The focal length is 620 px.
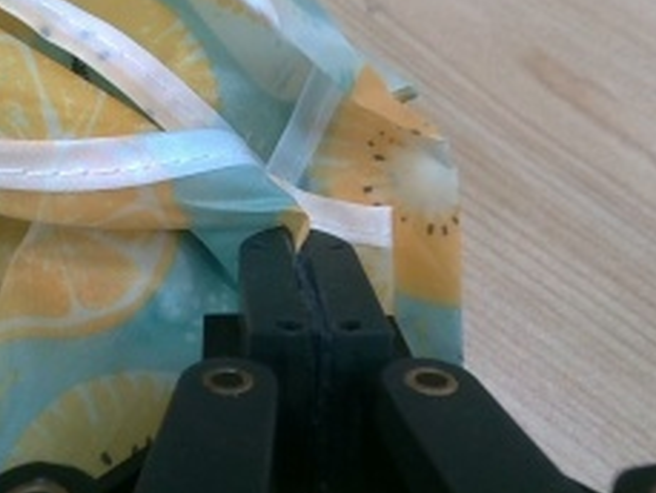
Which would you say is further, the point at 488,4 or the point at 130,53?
the point at 488,4

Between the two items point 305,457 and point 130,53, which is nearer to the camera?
point 305,457

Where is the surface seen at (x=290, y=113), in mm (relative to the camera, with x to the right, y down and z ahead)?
(-7, -24, 112)

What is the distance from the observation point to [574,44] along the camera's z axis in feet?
0.473

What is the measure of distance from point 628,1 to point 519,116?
0.040 metres

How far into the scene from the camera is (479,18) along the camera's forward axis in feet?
0.468

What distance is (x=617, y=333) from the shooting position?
12.8 centimetres

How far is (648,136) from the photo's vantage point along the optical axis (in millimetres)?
141

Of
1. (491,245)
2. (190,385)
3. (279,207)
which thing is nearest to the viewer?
(190,385)

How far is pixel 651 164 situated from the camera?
5.46 inches

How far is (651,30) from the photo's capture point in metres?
0.148

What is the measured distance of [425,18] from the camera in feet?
0.463

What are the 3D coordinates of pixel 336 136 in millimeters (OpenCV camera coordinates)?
(1, -19, 111)

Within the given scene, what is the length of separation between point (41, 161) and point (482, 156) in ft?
0.286

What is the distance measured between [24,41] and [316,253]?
68 mm

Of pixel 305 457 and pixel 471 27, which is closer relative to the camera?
pixel 305 457

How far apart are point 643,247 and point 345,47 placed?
0.237ft

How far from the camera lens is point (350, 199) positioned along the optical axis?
0.108 meters

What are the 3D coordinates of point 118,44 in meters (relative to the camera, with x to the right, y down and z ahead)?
(-0.038, -0.037, 0.109)

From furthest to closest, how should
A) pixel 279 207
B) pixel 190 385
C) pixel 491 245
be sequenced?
1. pixel 491 245
2. pixel 279 207
3. pixel 190 385

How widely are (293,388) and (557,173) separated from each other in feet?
0.270

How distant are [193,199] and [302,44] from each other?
0.034 m

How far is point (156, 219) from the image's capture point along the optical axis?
97 millimetres
